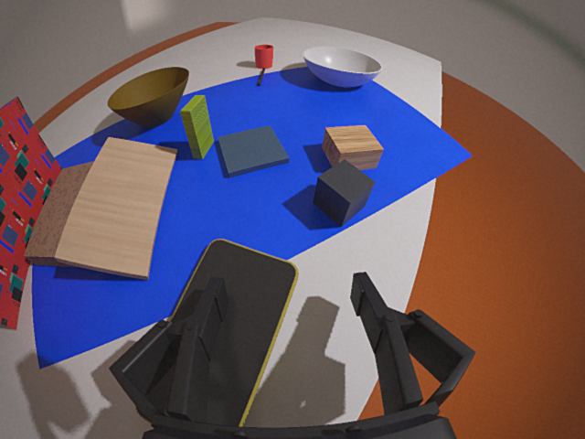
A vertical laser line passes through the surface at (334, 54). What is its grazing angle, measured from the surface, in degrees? 29
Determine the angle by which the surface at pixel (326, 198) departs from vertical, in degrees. 0
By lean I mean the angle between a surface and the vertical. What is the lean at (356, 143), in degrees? 90
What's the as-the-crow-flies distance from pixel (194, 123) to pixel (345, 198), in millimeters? 144
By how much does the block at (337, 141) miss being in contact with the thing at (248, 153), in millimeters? 39
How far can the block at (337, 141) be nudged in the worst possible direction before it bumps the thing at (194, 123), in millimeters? 114
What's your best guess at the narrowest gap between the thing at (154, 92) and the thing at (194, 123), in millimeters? 48
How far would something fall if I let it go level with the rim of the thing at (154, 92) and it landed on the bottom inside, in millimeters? 49
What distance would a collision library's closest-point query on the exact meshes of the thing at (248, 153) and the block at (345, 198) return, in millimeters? 49
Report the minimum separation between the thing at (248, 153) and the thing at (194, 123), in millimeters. 5
